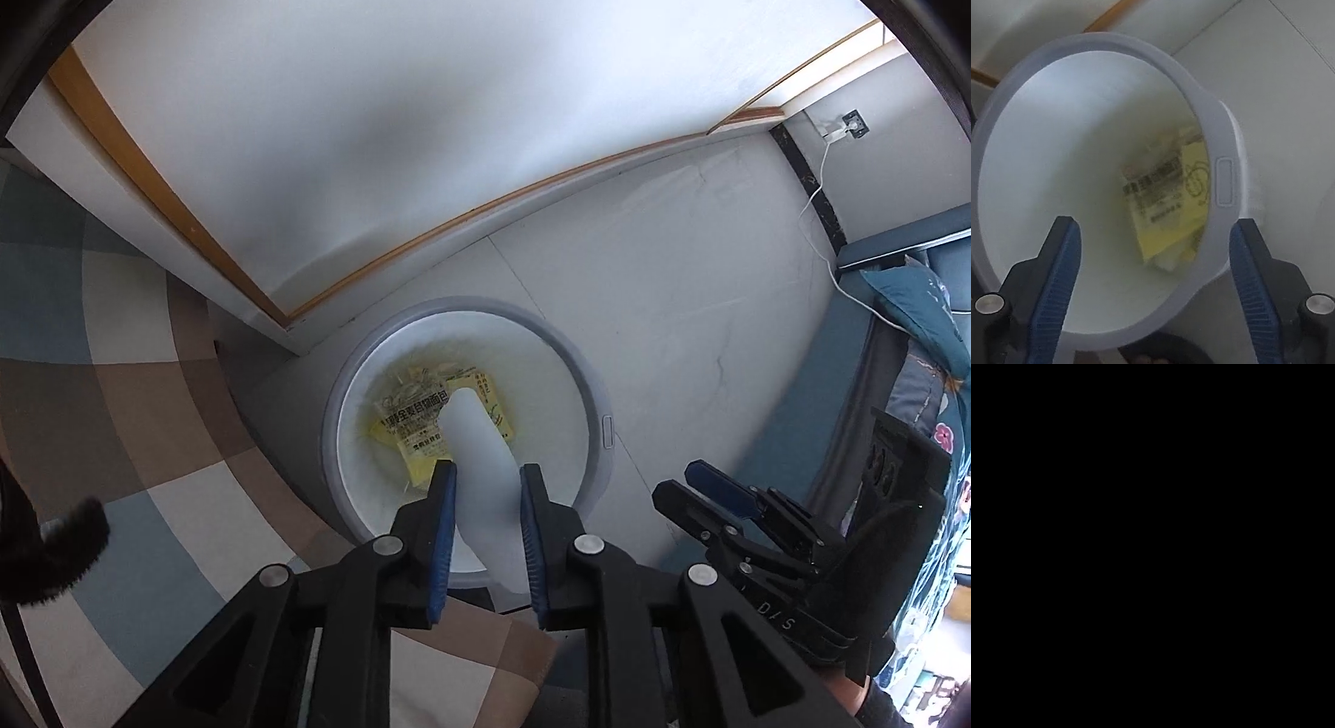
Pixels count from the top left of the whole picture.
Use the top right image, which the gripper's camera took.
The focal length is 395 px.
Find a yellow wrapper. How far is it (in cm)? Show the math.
Location: (1170, 200)
Endpoints: (1160, 145), (1181, 269)
Size in pixels = sqrt((1181 - 1160)^2 + (269 - 145)^2) = 126 px
True size: about 12.7 cm
Depth = focal length * true size / size in pixels = 395 * 12.7 / 126 = 39.8 cm
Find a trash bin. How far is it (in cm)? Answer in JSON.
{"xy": [1106, 187], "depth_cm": 40.9}
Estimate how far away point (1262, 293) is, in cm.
8.4
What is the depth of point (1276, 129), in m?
0.41
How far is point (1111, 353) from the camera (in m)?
0.34
